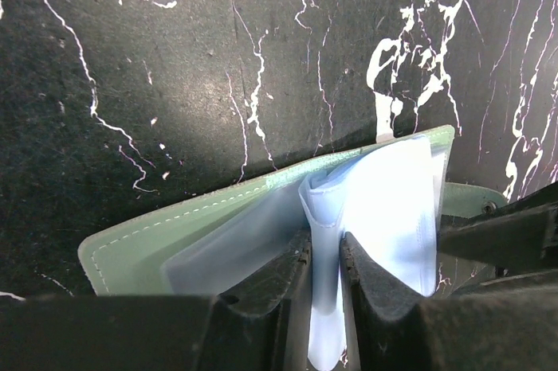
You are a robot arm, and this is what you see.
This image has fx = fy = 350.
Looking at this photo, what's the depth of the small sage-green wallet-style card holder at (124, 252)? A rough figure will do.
Around 10 cm.
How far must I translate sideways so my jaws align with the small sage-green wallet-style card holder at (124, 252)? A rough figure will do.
Left 6 cm.
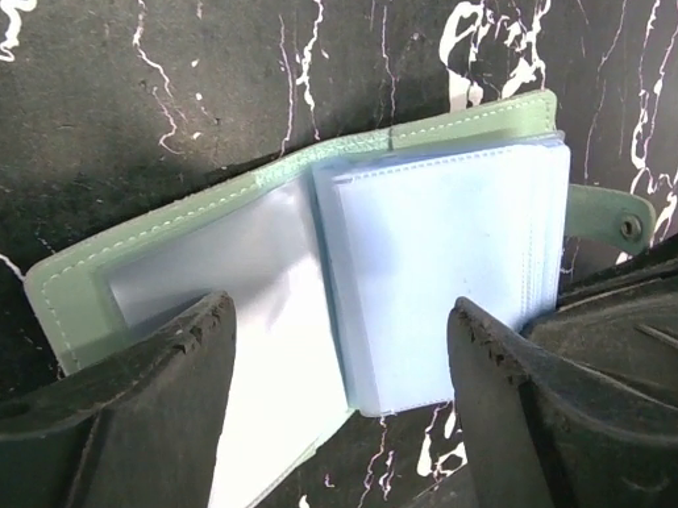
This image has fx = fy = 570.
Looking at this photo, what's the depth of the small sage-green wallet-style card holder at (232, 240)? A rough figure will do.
Around 15 cm.
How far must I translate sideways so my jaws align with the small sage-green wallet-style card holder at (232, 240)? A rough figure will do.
Left 3 cm.
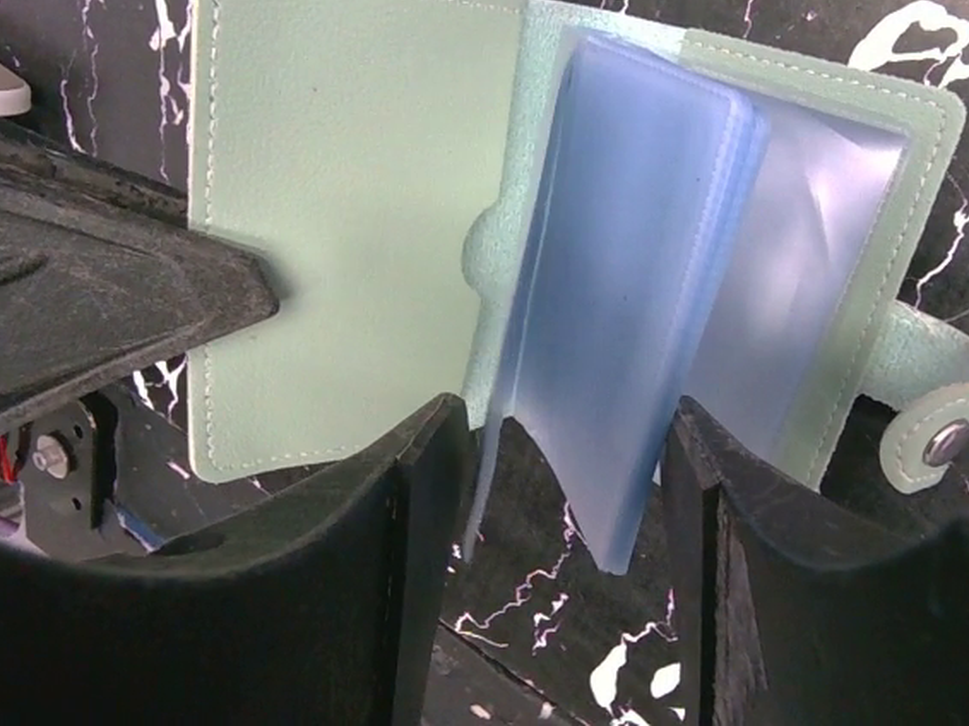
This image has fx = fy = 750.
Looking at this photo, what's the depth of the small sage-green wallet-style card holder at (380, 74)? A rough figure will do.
Around 13 cm.
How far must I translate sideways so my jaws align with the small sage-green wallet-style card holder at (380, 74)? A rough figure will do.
Left 3 cm.
